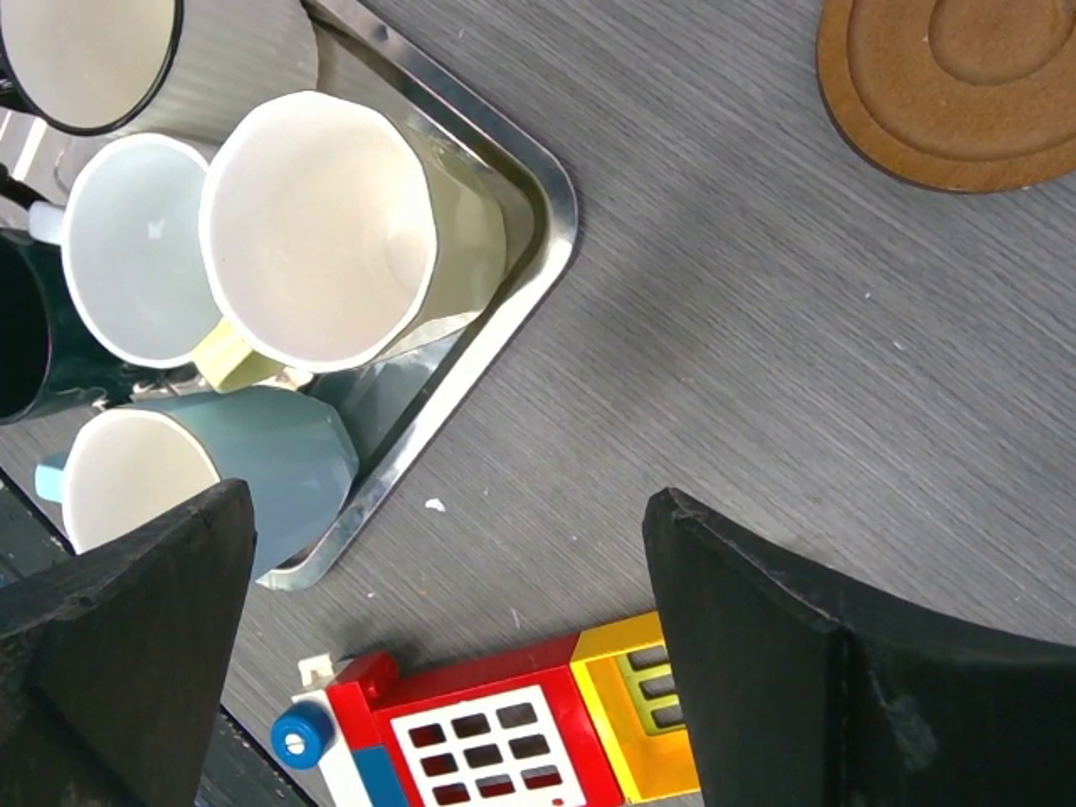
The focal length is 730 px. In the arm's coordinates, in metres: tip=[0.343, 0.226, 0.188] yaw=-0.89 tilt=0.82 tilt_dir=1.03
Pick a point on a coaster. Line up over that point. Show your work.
Coaster: at (982, 91)
Spot straight below the gripper: (593, 408)
Error right in the image ≈ 0.131 m
Error up in the image ≈ 0.113 m
Image right, in the arm's axes = (cos(yaw), sin(yaw)) = (cos(-0.89), sin(-0.89)) = (0.629, -0.777)
Image up, in the arm's axes = (-sin(yaw), cos(yaw)) = (0.777, 0.629)
Move = error right * image right + error up * image up = 0.131 * (0.629, -0.777) + 0.113 * (0.777, 0.629) = (0.170, -0.031) m
Target = tip + move = (0.343, 0.226) + (0.170, -0.031) = (0.513, 0.195) m
Length of the move = sqrt(0.170^2 + (-0.031)^2) = 0.173 m
Already lined up (within 0.02 m)? 0.173 >= 0.02, so no
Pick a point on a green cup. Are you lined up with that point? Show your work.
Green cup: at (17, 362)
Spot straight below the gripper: (593, 408)
Error right in the image ≈ -0.278 m
Error up in the image ≈ 0.016 m
Image right, in the arm's axes = (cos(yaw), sin(yaw)) = (cos(-0.89), sin(-0.89)) = (0.629, -0.777)
Image up, in the arm's axes = (-sin(yaw), cos(yaw)) = (0.777, 0.629)
Move = error right * image right + error up * image up = -0.278 * (0.629, -0.777) + 0.016 * (0.777, 0.629) = (-0.162, 0.226) m
Target = tip + move = (0.343, 0.226) + (-0.162, 0.226) = (0.181, 0.452) m
Length of the move = sqrt((-0.162)^2 + 0.226^2) = 0.278 m
Lined up (within 0.02 m)? 0.278 >= 0.02, so no
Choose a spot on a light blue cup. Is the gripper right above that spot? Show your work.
Light blue cup: at (259, 436)
Spot straight below the gripper: (593, 408)
Error right in the image ≈ -0.114 m
Error up in the image ≈ -0.008 m
Image right, in the arm's axes = (cos(yaw), sin(yaw)) = (cos(-0.89), sin(-0.89)) = (0.629, -0.777)
Image up, in the arm's axes = (-sin(yaw), cos(yaw)) = (0.777, 0.629)
Move = error right * image right + error up * image up = -0.114 * (0.629, -0.777) + (-0.008) * (0.777, 0.629) = (-0.078, 0.084) m
Target = tip + move = (0.343, 0.226) + (-0.078, 0.084) = (0.265, 0.310) m
Length of the move = sqrt((-0.078)^2 + 0.084^2) = 0.115 m
Lined up (within 0.02 m)? 0.115 >= 0.02, so no
